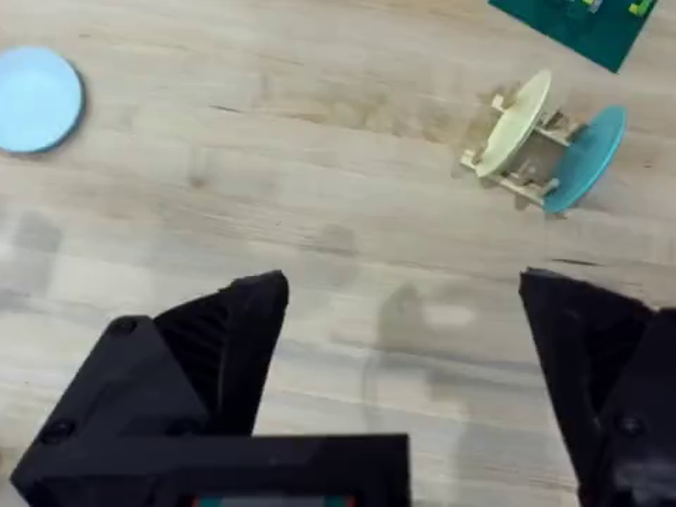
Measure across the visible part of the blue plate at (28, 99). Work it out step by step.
True size ≈ 11.8 cm
Opposite edges: (28, 47), (28, 152)
Apparent size = 152 - 47 = 105 px
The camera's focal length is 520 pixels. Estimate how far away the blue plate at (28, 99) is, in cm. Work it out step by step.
Depth = focal length * true size / apparent size = 520 * 11.8 / 105 = 58.4 cm
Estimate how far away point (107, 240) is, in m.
0.538
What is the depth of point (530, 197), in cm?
53.0
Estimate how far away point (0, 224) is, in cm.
54.0
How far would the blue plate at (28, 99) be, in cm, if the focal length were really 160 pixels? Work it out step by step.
Depth = focal length * true size / apparent size = 160 * 11.8 / 105 = 18.0 cm
